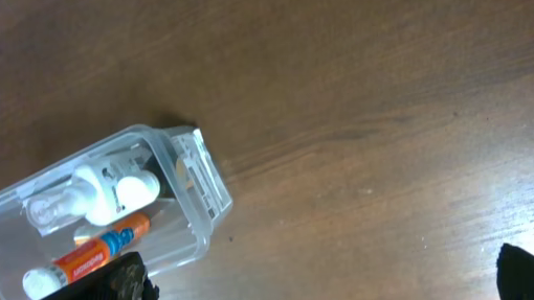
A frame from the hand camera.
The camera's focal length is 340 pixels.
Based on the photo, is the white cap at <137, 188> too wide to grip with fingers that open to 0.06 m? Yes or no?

No.

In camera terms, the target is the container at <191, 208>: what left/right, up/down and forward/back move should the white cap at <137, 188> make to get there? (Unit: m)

0.039 m right / 0.020 m down / 0.018 m forward.

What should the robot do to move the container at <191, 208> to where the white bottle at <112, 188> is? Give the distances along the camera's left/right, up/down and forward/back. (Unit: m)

0.077 m left / 0.016 m up / 0.010 m forward.

